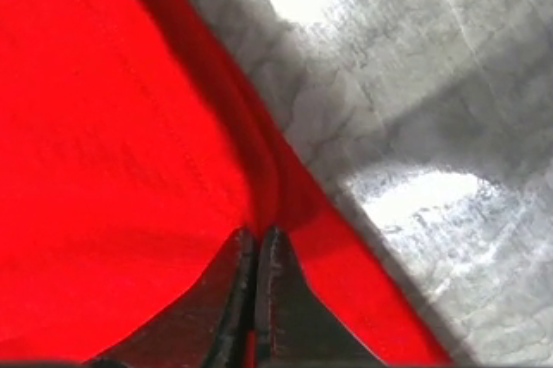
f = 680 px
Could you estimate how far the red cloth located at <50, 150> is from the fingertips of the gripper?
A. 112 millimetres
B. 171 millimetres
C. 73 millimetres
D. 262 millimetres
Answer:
C. 73 millimetres
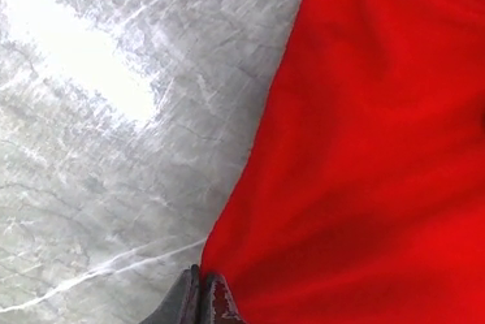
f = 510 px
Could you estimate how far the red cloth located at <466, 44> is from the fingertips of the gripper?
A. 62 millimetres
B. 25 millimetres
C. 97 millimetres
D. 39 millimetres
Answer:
C. 97 millimetres
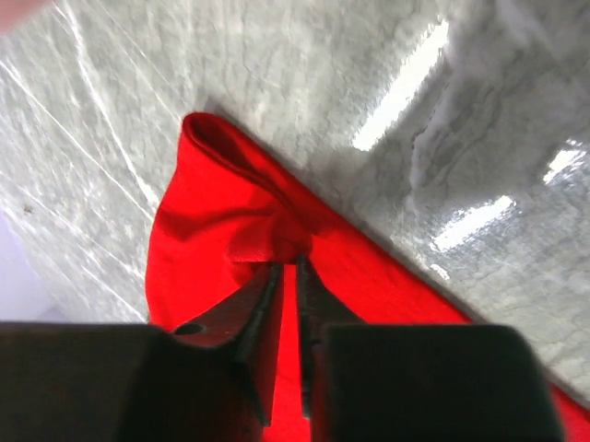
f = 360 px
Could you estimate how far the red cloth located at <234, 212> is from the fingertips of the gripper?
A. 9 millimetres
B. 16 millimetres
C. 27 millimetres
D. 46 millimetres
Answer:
D. 46 millimetres
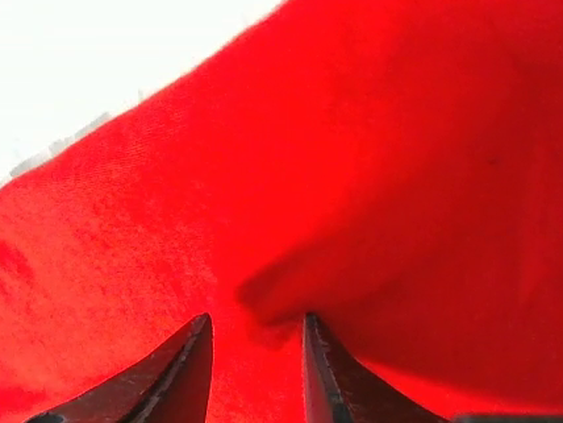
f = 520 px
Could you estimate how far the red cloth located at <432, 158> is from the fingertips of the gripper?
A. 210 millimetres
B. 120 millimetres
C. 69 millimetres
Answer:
C. 69 millimetres
